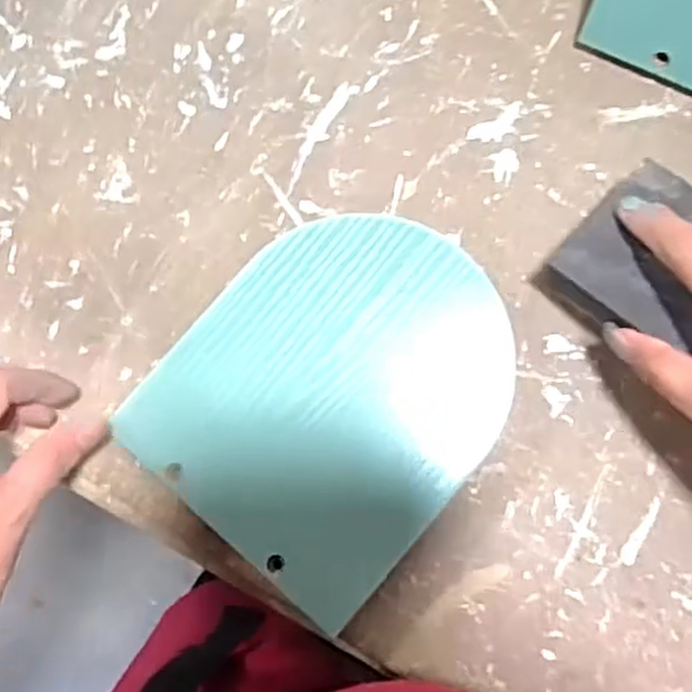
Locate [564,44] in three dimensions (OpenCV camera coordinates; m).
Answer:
(0.112, -0.154, 0.399)

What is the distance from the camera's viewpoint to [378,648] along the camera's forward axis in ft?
1.172

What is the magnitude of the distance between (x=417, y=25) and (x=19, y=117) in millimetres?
214

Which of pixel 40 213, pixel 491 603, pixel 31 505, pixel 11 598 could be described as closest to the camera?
pixel 31 505

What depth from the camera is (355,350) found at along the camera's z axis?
371mm

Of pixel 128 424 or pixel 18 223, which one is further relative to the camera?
pixel 18 223

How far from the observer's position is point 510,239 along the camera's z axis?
38.4cm

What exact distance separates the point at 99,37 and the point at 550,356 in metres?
0.290

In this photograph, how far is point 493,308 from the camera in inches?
14.48

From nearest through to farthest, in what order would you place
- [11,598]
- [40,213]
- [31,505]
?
[31,505]
[40,213]
[11,598]

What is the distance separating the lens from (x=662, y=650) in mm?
347

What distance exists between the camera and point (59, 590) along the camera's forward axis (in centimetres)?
123.8

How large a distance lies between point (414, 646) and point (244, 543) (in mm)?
90

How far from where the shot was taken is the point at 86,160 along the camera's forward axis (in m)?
0.412

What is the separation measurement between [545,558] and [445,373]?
0.096 meters

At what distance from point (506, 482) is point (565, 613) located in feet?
0.209

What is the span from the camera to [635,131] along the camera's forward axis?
389 millimetres

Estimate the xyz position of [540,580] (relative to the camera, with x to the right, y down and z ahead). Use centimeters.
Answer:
(8.9, 10.7, 35.7)

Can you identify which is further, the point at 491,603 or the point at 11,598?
the point at 11,598

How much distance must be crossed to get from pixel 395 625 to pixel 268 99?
0.267 meters

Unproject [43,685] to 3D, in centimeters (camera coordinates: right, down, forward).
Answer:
(-45.9, 51.6, 120.4)

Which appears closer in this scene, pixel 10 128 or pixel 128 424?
pixel 128 424

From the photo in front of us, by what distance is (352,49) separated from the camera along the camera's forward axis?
0.409 metres
